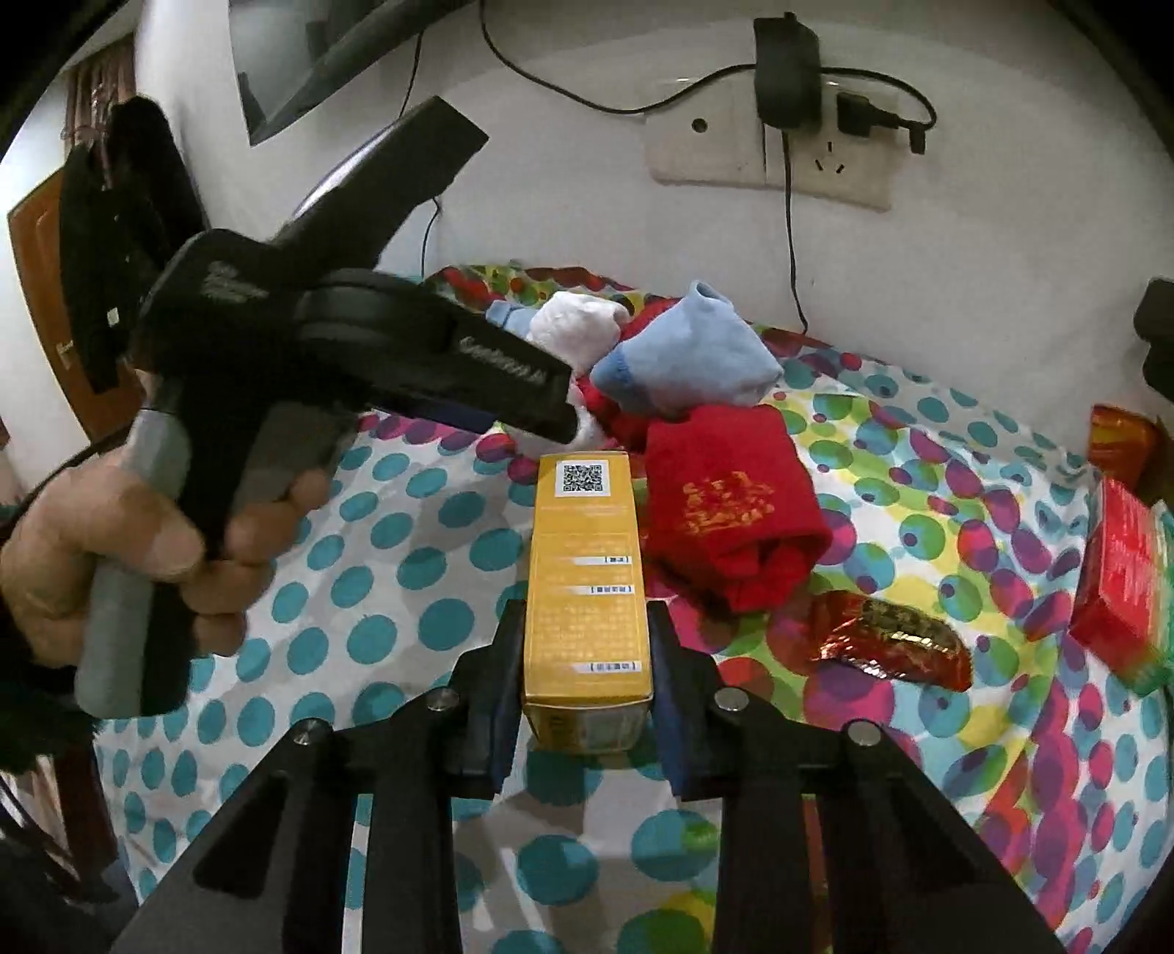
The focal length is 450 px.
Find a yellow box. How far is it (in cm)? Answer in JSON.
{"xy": [588, 664], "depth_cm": 9.1}
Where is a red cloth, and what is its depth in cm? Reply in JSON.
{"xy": [735, 518], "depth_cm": 13.7}
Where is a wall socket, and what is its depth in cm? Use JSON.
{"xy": [711, 137], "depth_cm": 21.9}
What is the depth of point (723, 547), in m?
0.136
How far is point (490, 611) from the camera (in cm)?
17.3
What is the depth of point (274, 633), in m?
0.172
